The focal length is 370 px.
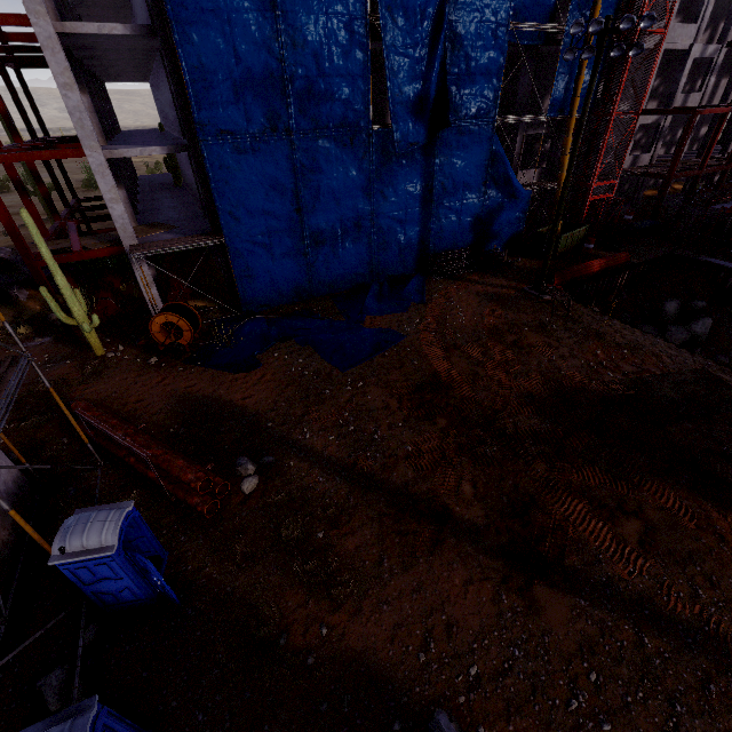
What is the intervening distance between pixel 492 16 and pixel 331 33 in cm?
861

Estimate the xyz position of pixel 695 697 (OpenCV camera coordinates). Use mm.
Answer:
(6005, 6025, 6660)

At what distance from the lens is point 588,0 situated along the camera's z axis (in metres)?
19.6

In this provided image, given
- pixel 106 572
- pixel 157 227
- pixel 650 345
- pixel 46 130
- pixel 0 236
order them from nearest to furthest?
1. pixel 106 572
2. pixel 650 345
3. pixel 157 227
4. pixel 46 130
5. pixel 0 236

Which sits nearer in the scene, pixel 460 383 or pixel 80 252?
pixel 460 383

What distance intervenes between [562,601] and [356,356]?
10.9 m

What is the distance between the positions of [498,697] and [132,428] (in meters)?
12.1

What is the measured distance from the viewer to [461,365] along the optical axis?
608 inches

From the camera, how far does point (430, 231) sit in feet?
73.7

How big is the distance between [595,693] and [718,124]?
38.2 m

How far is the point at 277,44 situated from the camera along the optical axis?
14.6m

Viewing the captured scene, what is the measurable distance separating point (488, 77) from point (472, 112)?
67.4 inches

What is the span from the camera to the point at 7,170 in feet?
56.0

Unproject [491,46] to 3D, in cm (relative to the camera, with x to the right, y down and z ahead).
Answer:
(633, -1616, 1850)

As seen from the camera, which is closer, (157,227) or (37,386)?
(37,386)

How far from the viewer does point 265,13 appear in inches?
552

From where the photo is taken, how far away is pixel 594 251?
25.9 m

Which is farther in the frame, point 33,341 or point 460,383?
point 33,341

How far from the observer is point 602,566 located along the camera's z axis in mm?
8586

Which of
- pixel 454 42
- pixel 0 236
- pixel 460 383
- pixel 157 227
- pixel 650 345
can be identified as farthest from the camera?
pixel 0 236

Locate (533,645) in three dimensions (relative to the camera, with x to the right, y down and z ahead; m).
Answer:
(3.37, 5.63, 7.37)

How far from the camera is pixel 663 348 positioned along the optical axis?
15.8 metres

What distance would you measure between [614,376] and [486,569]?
9.91 metres
